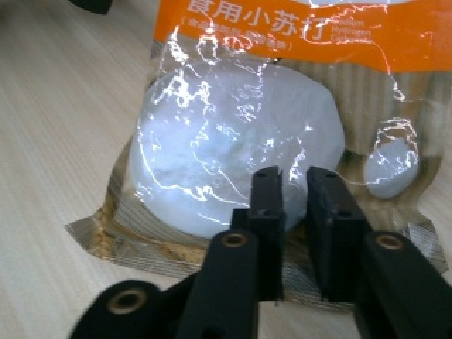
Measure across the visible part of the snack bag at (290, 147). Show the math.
True size ≈ 13.0 cm
Edge pixels: (130, 140), (441, 155)
Apparent size = √((441 − 130)² + (155 − 140)²) = 311 px
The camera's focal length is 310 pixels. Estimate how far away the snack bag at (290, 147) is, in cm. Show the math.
Distance = focal length × true size ÷ apparent size = 310 × 13.0 ÷ 311 = 13.0 cm
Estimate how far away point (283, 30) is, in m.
0.151
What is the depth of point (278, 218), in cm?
7.3
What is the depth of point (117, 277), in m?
0.133
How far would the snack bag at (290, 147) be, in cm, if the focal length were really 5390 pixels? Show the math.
Distance = focal length × true size ÷ apparent size = 5390 × 13.0 ÷ 311 = 225.3 cm
